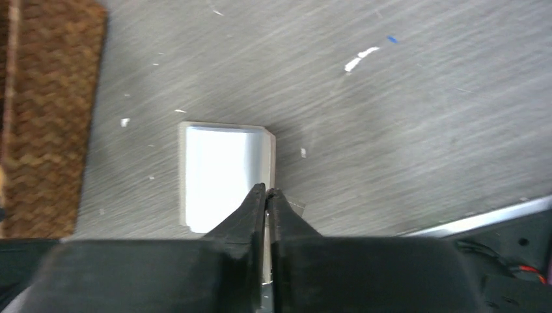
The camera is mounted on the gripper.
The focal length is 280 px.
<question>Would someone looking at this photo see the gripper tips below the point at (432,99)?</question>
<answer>yes</answer>
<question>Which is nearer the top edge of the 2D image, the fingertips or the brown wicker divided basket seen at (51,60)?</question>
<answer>the brown wicker divided basket seen at (51,60)</answer>
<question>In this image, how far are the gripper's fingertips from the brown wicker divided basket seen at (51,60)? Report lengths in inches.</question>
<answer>8.7</answer>
